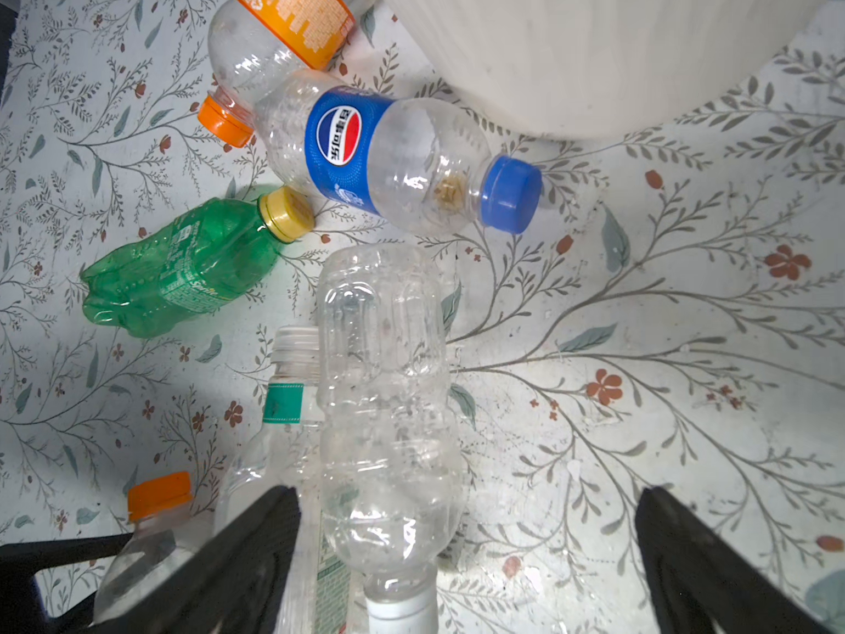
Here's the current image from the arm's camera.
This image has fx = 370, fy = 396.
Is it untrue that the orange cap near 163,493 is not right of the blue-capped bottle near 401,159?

no

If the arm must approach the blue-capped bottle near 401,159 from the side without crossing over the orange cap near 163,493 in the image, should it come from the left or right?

right

